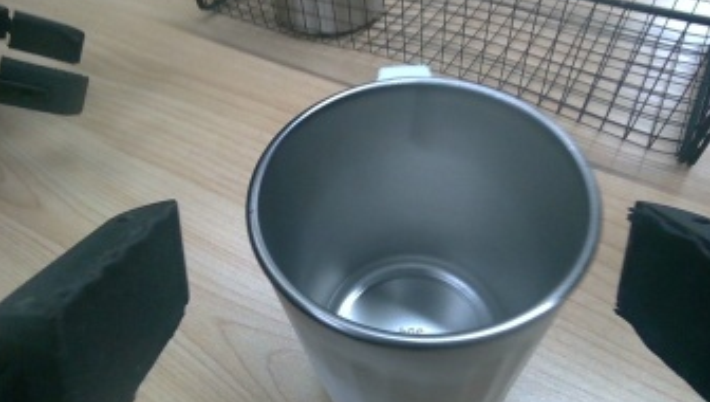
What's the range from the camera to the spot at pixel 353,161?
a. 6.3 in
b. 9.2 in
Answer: a
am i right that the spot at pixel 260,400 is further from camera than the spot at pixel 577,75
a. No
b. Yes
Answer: a
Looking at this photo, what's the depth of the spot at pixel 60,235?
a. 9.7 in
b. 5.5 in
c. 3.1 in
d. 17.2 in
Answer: a
